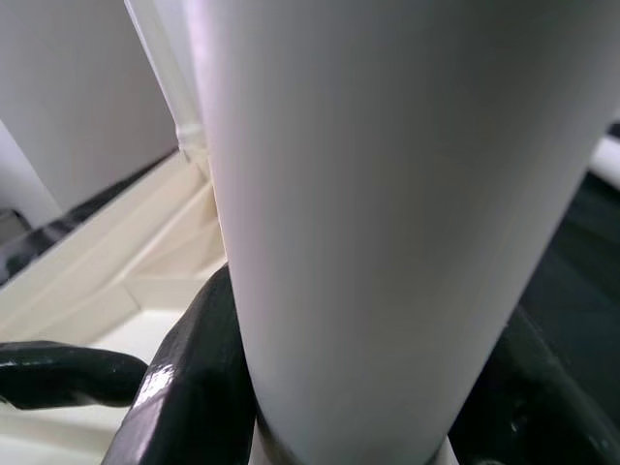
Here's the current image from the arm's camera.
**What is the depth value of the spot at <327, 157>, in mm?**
44mm

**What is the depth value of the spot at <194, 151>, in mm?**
538mm

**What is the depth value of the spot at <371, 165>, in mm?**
43mm

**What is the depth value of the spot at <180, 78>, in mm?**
514mm

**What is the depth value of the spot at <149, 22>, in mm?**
465mm

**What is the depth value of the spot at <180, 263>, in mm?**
324mm

